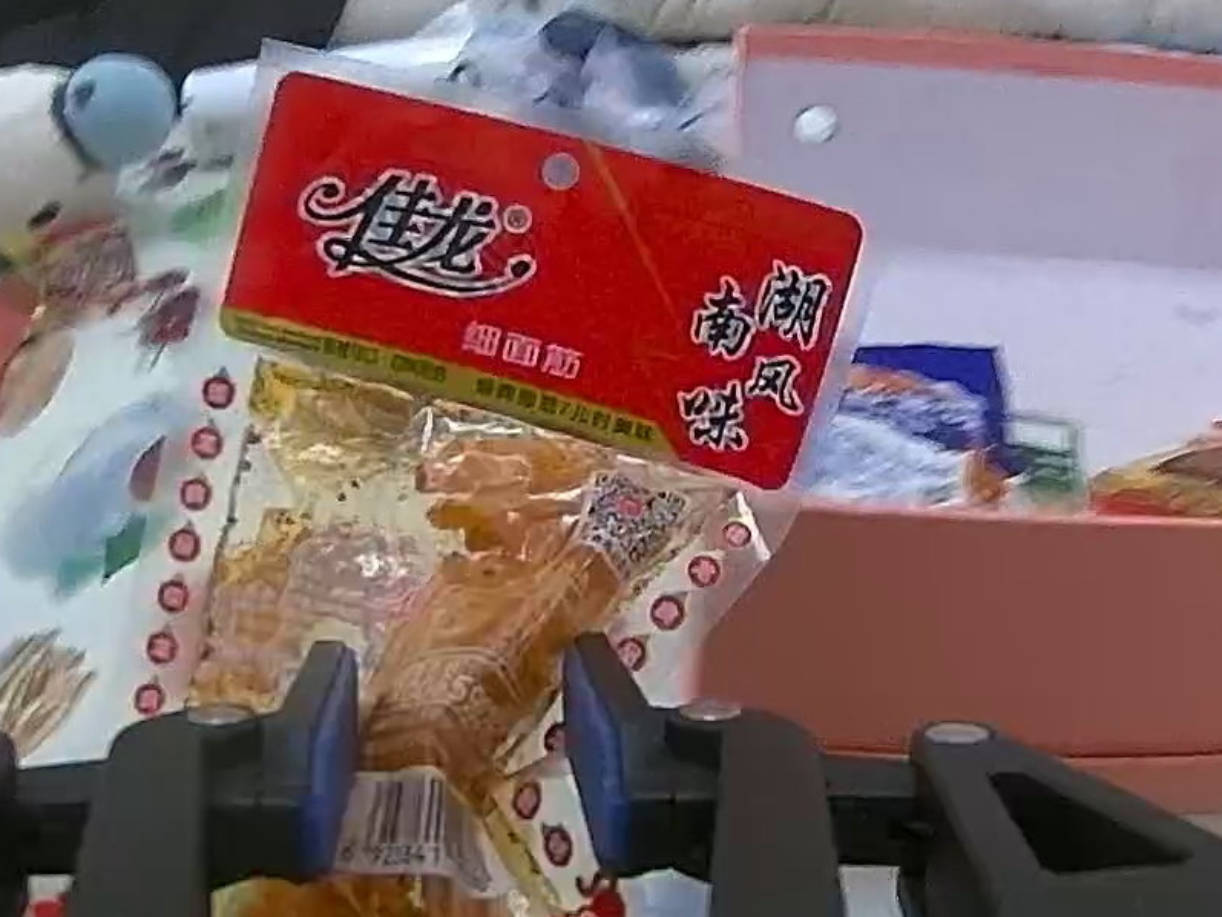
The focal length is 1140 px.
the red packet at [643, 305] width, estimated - 39 mm
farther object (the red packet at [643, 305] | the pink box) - the pink box
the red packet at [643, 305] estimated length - 84 mm
